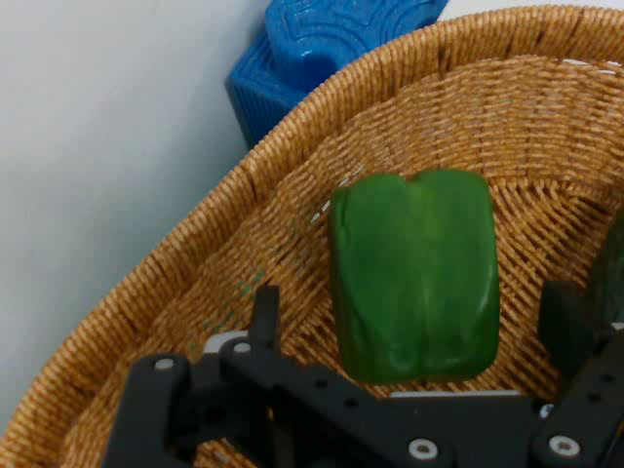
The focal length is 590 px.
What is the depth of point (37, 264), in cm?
36.4
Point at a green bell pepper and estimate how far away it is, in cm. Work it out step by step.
Location: (414, 279)
Edges: (409, 179), (420, 381)
Apparent size = sqrt((420 - 409)^2 + (381 - 179)^2) = 202 px
Physical size ≈ 7.4 cm
Depth = focal length * physical size / apparent size = 590 * 7.4 / 202 = 21.6 cm
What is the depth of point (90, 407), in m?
0.21
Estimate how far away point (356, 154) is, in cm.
25.7
